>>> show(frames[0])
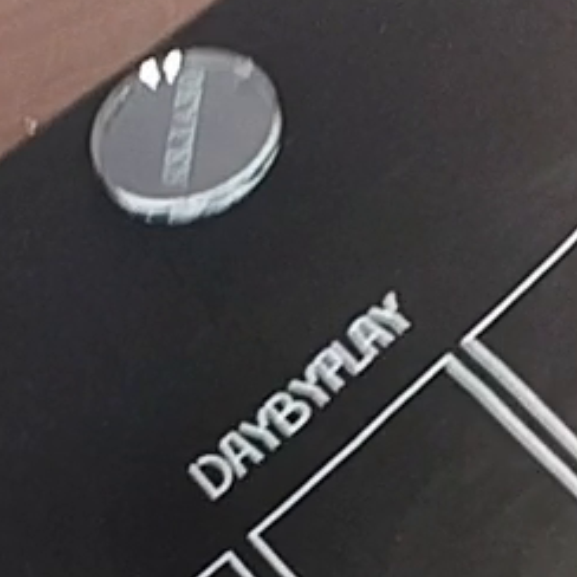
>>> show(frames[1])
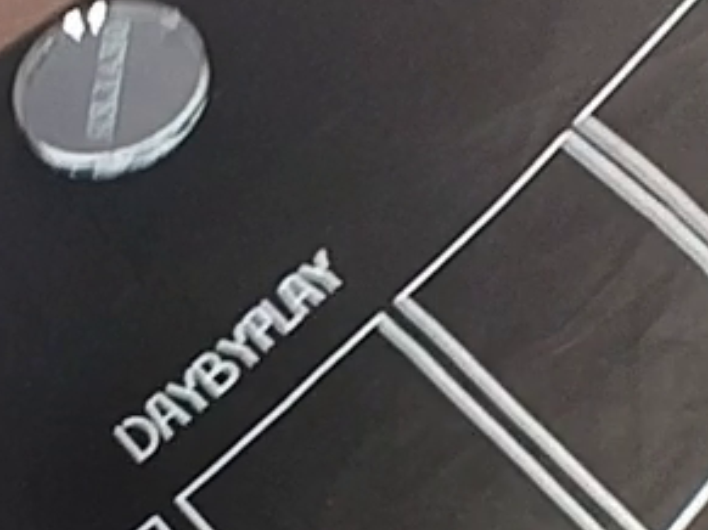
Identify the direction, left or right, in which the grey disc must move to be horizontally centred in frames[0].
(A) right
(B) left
(A)
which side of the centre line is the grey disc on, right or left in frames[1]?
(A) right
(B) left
(B)
